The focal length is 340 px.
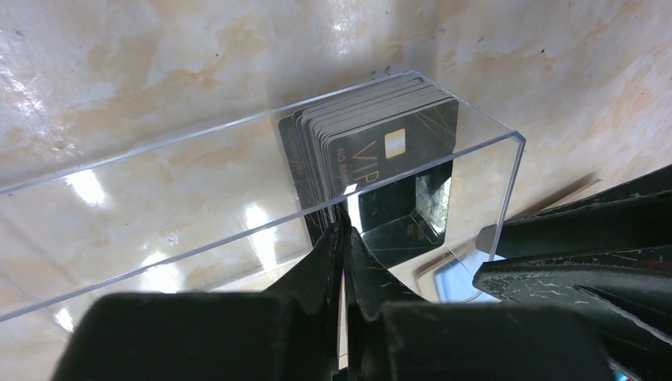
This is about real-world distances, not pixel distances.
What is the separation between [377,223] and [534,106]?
4.66 inches

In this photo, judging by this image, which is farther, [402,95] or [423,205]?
[423,205]

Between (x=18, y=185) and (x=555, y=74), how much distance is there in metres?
0.246

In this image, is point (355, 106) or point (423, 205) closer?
point (355, 106)

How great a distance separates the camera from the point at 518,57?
0.167 m

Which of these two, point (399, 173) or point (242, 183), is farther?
point (242, 183)

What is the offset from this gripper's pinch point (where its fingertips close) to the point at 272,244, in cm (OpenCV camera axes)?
(-3.7, 0.9, 3.4)

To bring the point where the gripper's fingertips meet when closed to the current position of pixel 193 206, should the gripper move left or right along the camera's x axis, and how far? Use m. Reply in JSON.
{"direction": "left", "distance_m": 0.066}

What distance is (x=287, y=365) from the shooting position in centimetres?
3.2

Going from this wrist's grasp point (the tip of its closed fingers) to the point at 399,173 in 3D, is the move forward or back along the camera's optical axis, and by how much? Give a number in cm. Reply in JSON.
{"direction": "back", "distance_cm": 2.1}

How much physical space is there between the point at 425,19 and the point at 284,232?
120 mm

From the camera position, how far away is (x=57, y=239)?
0.454 ft

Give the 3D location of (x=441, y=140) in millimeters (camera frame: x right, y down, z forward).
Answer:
(38, -19, 130)

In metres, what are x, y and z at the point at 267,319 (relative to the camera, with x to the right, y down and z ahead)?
(-0.007, 0.012, 0.032)

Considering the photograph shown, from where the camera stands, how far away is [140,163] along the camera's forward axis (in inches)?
5.21

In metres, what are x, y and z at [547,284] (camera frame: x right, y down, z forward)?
(0.074, 0.034, 0.123)

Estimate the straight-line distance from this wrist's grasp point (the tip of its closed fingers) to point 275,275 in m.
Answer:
0.071

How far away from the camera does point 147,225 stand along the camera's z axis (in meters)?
0.149

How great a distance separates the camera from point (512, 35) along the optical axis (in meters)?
0.158

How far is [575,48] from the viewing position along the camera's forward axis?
176 mm

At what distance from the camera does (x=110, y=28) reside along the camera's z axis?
0.342ft

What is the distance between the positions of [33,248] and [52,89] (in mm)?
71

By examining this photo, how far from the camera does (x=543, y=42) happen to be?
0.166m

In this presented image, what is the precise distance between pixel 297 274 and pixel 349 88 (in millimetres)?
83

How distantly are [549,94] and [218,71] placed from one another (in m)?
0.175
